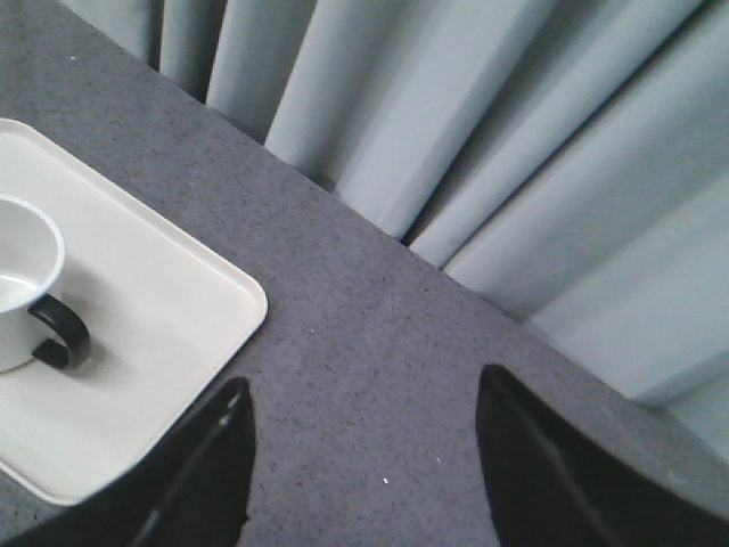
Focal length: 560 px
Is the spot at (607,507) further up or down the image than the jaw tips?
down
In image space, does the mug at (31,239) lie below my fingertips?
no
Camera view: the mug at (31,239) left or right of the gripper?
left
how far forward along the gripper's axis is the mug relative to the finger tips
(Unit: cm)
27.4
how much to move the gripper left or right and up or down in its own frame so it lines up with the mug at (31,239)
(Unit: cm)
left: 23.4; down: 5.4
